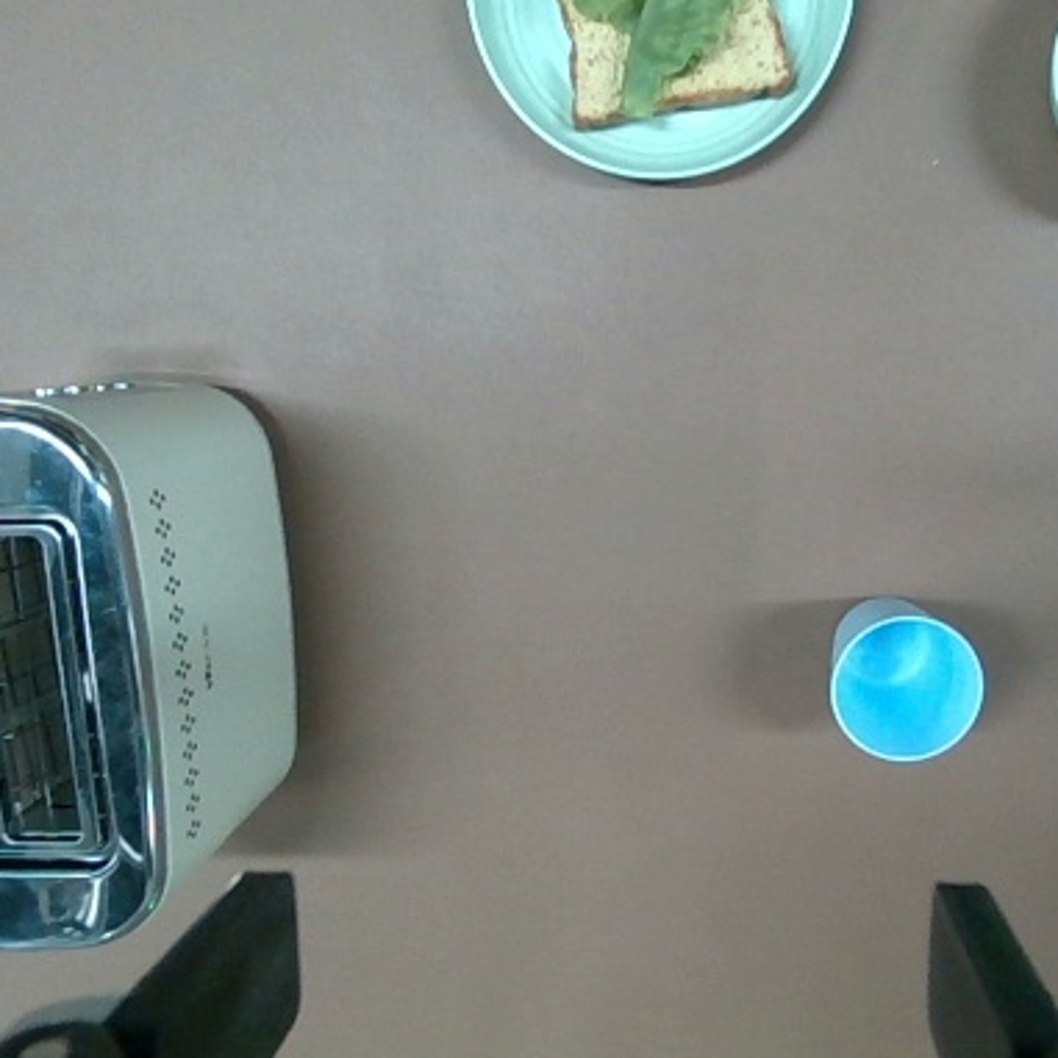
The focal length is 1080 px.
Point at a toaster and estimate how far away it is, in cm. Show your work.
Pixel: (93, 534)
Opposite edges: (27, 396), (59, 944)
Size in the image = √((59 - 27)² + (944 - 396)²) = 549 px
Physical size ≈ 25.4 cm
Distance from the camera = focal length · physical size / size in the image = 1080 · 25.4 / 549 = 50.0 cm
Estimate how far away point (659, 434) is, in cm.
61.1
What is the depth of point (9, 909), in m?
0.495
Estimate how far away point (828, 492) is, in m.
0.613
